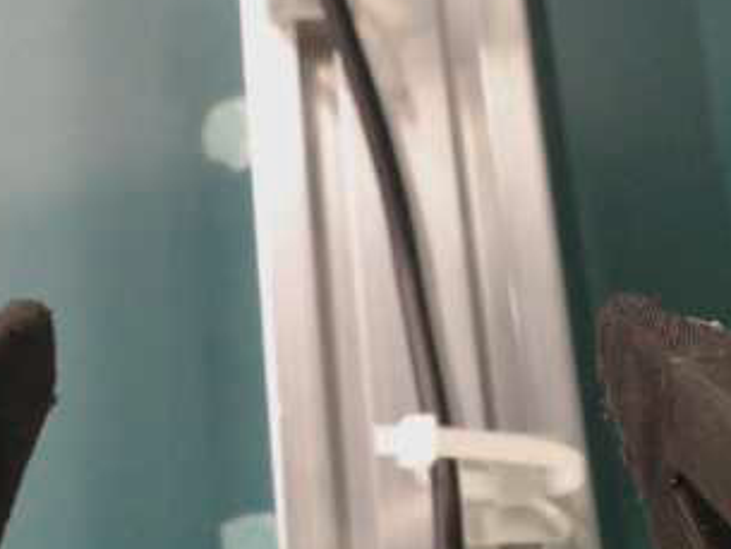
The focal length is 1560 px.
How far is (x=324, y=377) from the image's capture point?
0.997 ft

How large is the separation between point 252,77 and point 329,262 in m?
0.045

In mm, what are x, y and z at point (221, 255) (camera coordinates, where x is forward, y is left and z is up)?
(336, 31, 4)

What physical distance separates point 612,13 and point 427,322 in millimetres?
94

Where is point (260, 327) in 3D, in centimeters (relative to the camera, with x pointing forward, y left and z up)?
(33.0, 2.2, -1.1)

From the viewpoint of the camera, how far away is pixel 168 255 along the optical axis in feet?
1.102

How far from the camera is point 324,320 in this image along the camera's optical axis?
0.309 metres

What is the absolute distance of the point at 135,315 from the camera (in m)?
0.331

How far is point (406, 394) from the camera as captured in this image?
30.6 centimetres

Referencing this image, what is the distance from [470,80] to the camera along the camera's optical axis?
0.327 m

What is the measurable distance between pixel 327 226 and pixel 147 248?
0.144 ft

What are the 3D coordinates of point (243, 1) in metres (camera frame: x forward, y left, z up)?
(0.333, 0.026, 0.058)

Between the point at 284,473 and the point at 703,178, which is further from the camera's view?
the point at 703,178

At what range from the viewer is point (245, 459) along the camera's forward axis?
32.0cm

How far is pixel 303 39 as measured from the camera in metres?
0.330

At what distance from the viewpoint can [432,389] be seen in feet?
1.002

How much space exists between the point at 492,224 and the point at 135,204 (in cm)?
8.0

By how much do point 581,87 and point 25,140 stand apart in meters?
0.125

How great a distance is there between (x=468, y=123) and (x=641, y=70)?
0.172ft
